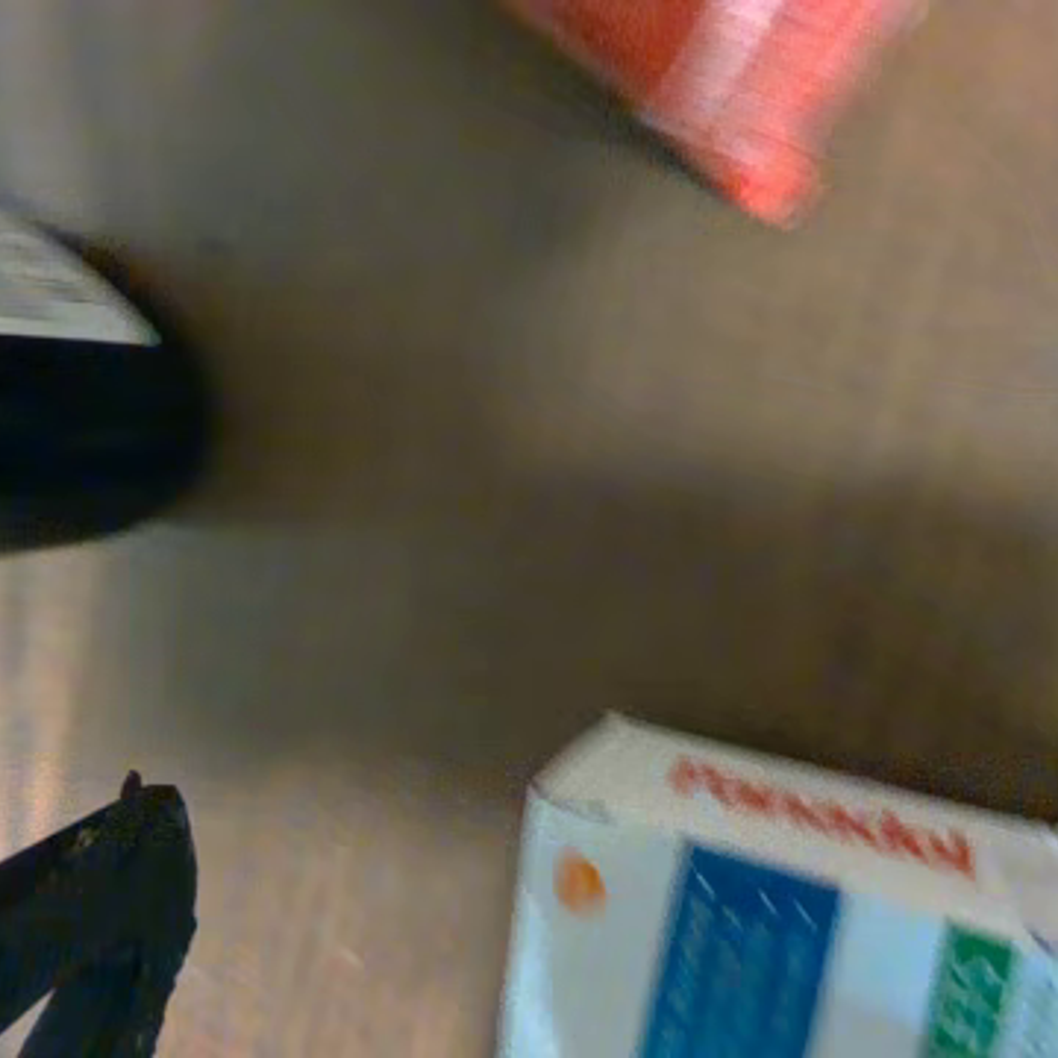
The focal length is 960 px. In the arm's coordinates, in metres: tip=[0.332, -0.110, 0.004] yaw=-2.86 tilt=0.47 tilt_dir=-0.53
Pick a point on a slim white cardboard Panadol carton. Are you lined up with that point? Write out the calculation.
Slim white cardboard Panadol carton: pixel (780, 909)
Going straight down, the gripper lands at: (635, 874)
Error right in the image ≈ 0.017 m
Error up in the image ≈ 0.004 m
Image right, in the arm's axes = (cos(yaw), sin(yaw)) = (cos(-2.86), sin(-2.86)) = (-0.961, -0.278)
Image up, in the arm's axes = (-sin(yaw), cos(yaw)) = (0.278, -0.961)
Move = error right · image right + error up · image up = 0.017 · (-0.961, -0.278) + 0.004 · (0.278, -0.961) = (-0.015, -0.009) m
Target = tip + move = (0.332, -0.110) + (-0.015, -0.009) = (0.317, -0.119) m
Distance to move = √((-0.015)² + (-0.009)²) = 0.017 m
Lined up (within 0.02 m)? 0.017 < 0.02, so yes
